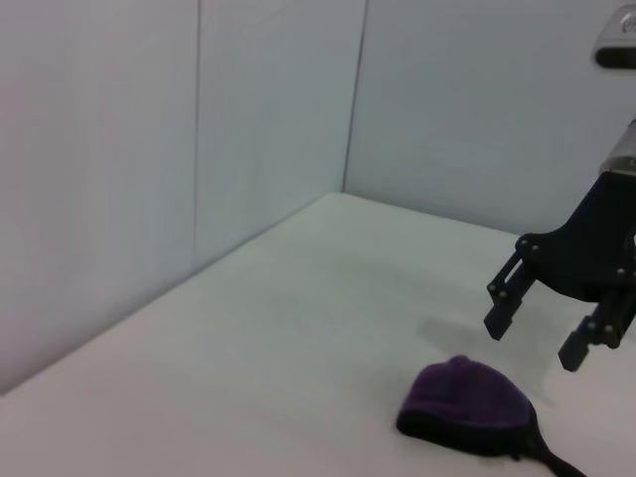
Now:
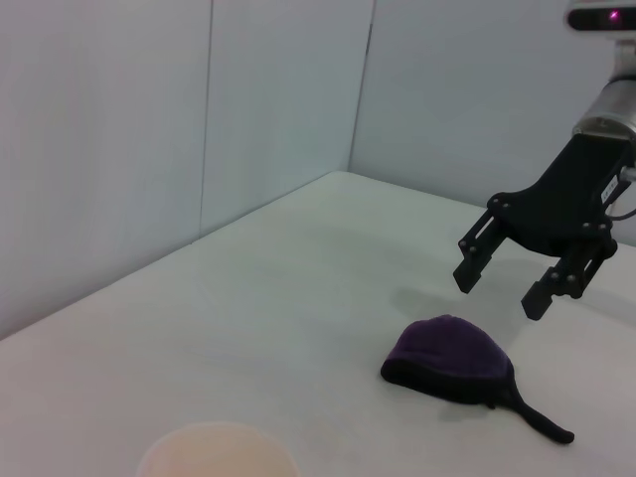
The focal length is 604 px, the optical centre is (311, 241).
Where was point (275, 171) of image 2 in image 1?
[271, 197]
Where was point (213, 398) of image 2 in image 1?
[217, 463]
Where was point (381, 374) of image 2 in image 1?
[396, 426]
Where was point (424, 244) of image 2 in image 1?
[429, 271]
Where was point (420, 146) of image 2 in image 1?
[419, 165]
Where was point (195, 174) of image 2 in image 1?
[189, 207]
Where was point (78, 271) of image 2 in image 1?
[66, 320]
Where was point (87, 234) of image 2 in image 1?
[76, 279]
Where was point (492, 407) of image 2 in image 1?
[517, 458]
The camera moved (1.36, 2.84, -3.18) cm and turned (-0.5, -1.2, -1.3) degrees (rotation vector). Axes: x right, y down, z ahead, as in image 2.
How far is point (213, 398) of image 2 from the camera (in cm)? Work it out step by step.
Same point in image 1: (217, 463)
Lens distortion: small
With the camera's turn undone = (217, 463) rotated by (0.5, 1.2, 1.3) degrees = (225, 454)
Disparity in y = 454 - 398 = 56 px
Pixels from centre = 454 - 241 = 213 px
Depth = (focal length · move down - pixels from centre · move ahead) / disparity = (604 · 2.84 - 213 · (-3.18)) / 56 = (1715.36 - (-677.34)) / 56 = 2392.7 / 56 = 42.7 cm
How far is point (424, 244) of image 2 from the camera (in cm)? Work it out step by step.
Same point in image 1: (429, 271)
Lens distortion: small
With the camera's turn undone = (429, 271) rotated by (0.5, 1.2, 1.3) degrees = (441, 269)
Disparity in y = 269 - 244 = 25 px
Pixels from centre = 269 - 241 = 28 px
Depth = (focal length · move down - pixels from centre · move ahead) / disparity = (604 · 2.84 - 28 · (-3.18)) / 25 = (1715.36 - (-89.04)) / 25 = 1804.4 / 25 = 72.2 cm
